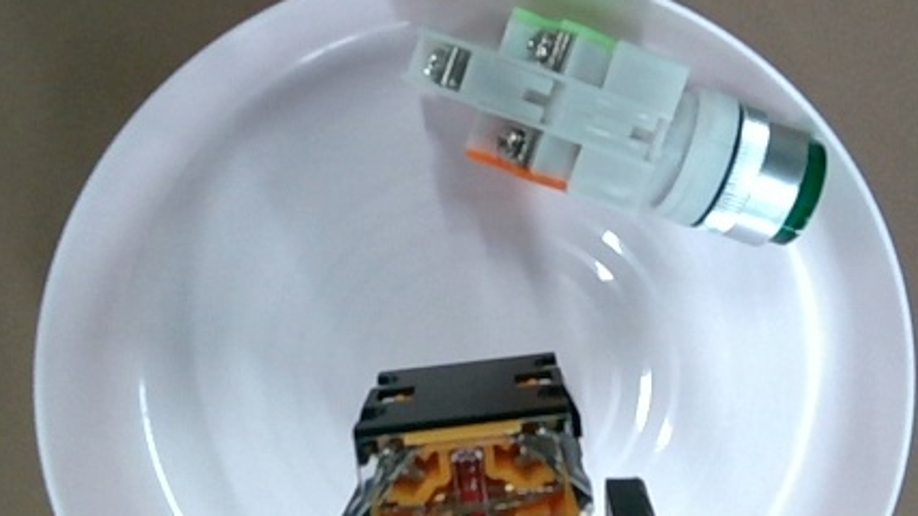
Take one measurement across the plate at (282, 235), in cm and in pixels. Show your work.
Real size ≈ 17.7 cm
Edges: (44, 296), (901, 280)
Size in pixels = √((901 − 44)² + (296 − 280)²) = 857 px
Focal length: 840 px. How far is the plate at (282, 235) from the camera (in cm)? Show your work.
Distance from the camera = focal length × real size / size in pixels = 840 × 17.7 / 857 = 17.3 cm
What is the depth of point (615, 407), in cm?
19.3
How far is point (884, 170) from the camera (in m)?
0.19
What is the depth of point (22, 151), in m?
0.18
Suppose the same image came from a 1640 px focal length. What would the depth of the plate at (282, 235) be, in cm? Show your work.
Distance from the camera = focal length × real size / size in pixels = 1640 × 17.7 / 857 = 33.9 cm
